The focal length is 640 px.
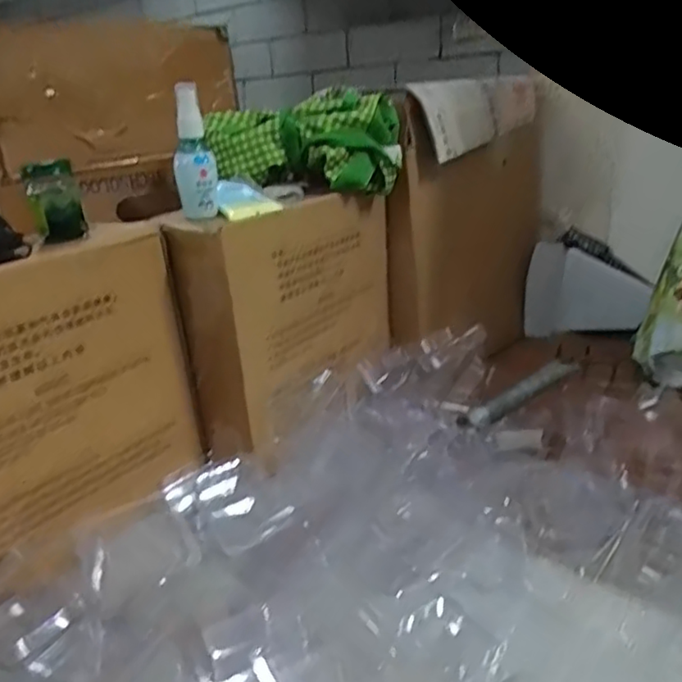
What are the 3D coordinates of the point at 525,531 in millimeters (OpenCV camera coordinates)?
(160, 164, 554)

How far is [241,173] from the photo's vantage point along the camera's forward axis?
28.48 inches

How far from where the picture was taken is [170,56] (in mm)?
784

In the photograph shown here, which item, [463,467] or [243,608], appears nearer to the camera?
[243,608]

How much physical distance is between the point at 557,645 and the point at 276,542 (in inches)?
9.30

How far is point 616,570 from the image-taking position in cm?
51.9

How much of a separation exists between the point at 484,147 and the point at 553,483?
474 millimetres

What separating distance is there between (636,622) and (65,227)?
0.56 meters

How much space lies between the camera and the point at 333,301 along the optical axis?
0.73 metres

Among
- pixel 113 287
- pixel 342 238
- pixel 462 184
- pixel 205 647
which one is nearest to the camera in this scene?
pixel 205 647

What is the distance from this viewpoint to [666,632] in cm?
46.3

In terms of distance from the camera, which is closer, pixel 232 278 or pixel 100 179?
pixel 232 278

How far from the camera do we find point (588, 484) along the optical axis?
1.924 ft

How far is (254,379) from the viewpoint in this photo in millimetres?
633

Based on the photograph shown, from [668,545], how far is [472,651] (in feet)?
0.65

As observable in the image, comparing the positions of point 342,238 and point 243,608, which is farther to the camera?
point 342,238

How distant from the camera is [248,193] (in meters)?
0.66

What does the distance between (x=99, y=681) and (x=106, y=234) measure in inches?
14.28

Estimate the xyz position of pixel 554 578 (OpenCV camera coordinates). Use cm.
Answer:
(17.2, 19.1, 51.7)

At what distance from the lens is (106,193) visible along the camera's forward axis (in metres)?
0.77

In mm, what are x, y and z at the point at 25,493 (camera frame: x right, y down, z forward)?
(-263, 127, 535)

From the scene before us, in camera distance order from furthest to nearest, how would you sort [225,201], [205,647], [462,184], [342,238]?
[462,184] > [342,238] > [225,201] > [205,647]

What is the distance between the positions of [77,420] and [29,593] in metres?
0.14
